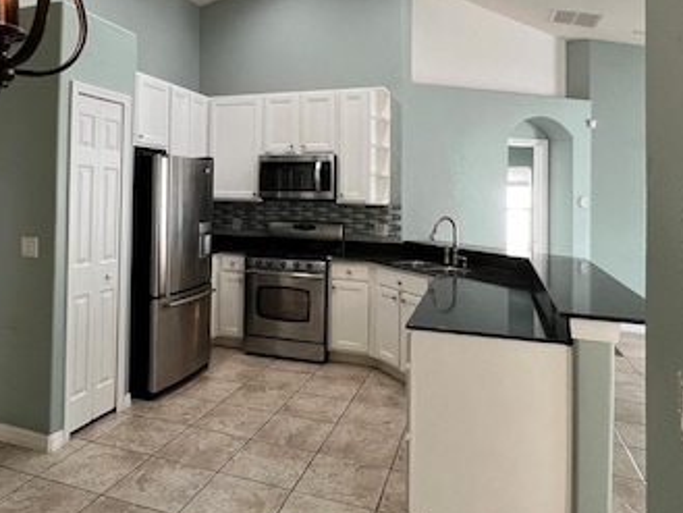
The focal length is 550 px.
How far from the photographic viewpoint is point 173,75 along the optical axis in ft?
16.5

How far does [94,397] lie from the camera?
3365 mm

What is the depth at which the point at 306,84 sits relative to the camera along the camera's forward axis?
5.19 meters

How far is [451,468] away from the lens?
2.49 meters

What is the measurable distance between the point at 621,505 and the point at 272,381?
232 centimetres

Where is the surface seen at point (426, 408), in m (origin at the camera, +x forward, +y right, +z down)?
(2.49, 0.33, 0.60)

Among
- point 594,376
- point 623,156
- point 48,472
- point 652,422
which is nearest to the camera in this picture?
point 652,422

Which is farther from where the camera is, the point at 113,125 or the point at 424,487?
the point at 113,125

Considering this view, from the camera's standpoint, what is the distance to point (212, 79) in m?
5.46

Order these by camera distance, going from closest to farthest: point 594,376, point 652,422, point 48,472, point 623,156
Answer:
point 652,422, point 594,376, point 48,472, point 623,156

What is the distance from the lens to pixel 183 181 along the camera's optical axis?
392cm

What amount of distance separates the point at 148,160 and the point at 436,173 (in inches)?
115

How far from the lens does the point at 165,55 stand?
485 centimetres

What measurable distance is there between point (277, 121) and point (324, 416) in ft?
8.69

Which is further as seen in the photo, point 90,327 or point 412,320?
point 90,327

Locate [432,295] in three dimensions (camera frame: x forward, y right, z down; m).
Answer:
(3.22, 0.48, 0.19)

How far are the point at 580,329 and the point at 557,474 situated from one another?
0.57 meters

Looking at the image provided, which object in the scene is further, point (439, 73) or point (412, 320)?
point (439, 73)

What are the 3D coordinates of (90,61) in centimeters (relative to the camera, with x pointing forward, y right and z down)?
(298, -150, -116)

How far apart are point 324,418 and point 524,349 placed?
178 centimetres

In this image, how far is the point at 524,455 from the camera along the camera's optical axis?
2.40 m

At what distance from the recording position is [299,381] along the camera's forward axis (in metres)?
4.49

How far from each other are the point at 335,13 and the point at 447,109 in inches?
57.0
